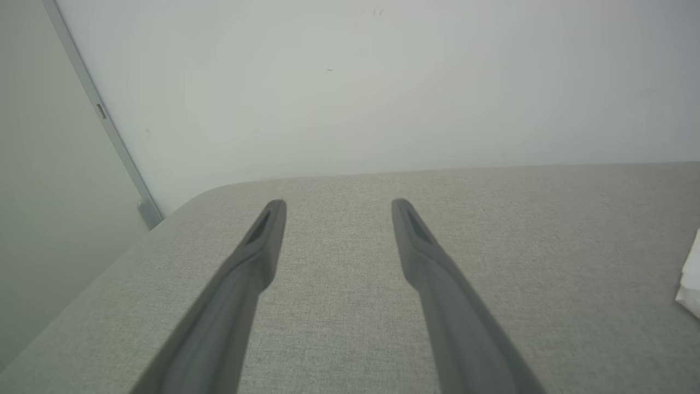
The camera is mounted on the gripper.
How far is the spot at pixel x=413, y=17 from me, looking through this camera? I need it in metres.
Seen from the camera, the spot at pixel x=413, y=17 lies at a depth of 0.502 m.
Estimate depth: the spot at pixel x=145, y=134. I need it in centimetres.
Seen from the camera, the spot at pixel x=145, y=134 lies at a depth of 71.2 cm.
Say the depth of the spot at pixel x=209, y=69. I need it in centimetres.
In this image, the depth of the spot at pixel x=209, y=69 is roughly 60.2 cm.
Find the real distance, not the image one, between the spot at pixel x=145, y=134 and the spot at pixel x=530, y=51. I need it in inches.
Between the spot at pixel x=145, y=134 and the spot at pixel x=530, y=51, the distance is 36.8 in.
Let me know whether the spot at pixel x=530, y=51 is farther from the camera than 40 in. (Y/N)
N
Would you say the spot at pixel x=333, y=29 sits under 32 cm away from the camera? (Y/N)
N
